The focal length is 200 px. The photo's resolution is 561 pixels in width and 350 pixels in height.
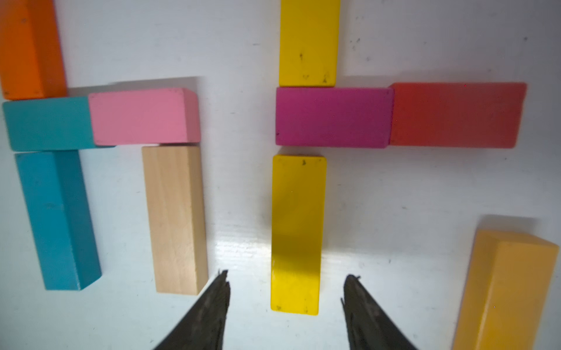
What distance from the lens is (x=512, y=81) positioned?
0.107 meters

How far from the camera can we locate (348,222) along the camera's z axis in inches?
4.92

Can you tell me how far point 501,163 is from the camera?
0.369 ft

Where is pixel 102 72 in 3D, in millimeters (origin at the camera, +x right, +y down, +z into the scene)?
(-115, -62, 127)

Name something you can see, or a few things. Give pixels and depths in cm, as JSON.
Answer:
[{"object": "single block", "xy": [504, 288], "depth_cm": 10.8}]

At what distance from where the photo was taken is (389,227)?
0.401 feet

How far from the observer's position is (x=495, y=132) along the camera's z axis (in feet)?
0.320

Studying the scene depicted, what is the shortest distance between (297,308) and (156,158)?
0.121m

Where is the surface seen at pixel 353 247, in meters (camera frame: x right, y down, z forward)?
(0.047, 0.044, 0.126)

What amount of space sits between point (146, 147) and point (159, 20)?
7.4 centimetres

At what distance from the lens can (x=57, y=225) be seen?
0.131m

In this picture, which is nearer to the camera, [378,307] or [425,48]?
[378,307]

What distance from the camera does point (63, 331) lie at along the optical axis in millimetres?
159

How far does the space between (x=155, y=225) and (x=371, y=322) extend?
4.95 inches

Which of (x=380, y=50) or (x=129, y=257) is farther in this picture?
(x=129, y=257)

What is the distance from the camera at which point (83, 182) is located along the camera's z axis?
14.0cm

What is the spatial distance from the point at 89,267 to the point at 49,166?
0.227 feet

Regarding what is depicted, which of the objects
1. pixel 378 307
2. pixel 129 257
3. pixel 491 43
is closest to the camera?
pixel 378 307
